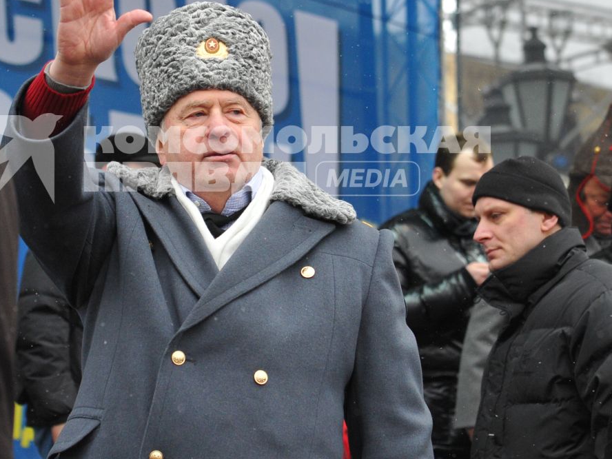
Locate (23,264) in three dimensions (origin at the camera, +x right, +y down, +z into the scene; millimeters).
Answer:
(-1396, 177, 6426)

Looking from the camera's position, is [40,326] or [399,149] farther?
[399,149]

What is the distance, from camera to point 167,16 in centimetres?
289

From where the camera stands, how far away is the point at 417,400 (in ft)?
8.95

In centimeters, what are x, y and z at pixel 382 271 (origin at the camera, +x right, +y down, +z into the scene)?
(16, 9, 281)

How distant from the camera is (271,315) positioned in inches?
104

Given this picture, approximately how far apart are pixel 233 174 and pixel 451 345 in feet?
8.39

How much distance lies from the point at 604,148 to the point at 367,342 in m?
2.97

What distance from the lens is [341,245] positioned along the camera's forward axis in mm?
2810

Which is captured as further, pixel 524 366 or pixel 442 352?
pixel 442 352

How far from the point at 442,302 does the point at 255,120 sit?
2.27 metres

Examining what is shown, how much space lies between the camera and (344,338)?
2.70m

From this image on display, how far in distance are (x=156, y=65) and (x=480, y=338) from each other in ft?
7.40

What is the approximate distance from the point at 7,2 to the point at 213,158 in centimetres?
426

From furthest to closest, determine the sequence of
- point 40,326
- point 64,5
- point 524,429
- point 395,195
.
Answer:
point 395,195 → point 40,326 → point 524,429 → point 64,5

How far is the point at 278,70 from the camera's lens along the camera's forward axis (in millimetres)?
7864

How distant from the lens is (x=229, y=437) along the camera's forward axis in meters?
2.53

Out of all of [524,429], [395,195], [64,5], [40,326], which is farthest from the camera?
[395,195]

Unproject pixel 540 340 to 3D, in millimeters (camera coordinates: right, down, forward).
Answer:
(706, 334, 4035)

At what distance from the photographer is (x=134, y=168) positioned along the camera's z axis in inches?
115

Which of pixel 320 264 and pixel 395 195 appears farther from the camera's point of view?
pixel 395 195

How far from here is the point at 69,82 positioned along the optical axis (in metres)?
2.45

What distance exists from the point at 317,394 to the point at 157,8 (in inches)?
197
